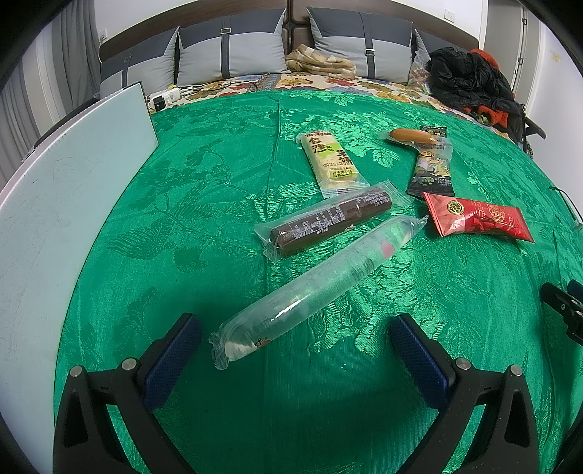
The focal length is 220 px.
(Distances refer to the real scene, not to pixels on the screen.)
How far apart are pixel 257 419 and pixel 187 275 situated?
0.094 meters

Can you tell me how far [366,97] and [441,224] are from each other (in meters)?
0.359

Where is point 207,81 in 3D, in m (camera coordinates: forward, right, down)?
(0.801, -0.417, -0.814)

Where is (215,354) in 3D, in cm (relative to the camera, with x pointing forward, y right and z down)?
(8.8, -3.5, 4.6)

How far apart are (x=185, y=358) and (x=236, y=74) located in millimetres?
1151

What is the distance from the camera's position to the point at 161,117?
0.325 m

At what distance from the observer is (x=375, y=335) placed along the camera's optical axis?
108mm

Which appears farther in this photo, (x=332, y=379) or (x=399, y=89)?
(x=399, y=89)

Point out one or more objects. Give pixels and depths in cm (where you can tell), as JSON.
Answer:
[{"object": "green cloth", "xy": [204, 189], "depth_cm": 17.9}, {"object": "clear tube pack", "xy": [313, 288]}]

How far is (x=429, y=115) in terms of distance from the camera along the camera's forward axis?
331 mm

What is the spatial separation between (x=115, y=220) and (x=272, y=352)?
188 millimetres

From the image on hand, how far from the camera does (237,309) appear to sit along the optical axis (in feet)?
0.387

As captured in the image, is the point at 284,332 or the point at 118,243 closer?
the point at 284,332

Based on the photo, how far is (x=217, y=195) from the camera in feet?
0.570

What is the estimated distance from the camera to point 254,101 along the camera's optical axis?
1.054 ft

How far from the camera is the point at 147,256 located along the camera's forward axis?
5.46 inches

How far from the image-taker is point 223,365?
85 millimetres

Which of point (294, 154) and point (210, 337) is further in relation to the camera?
point (294, 154)
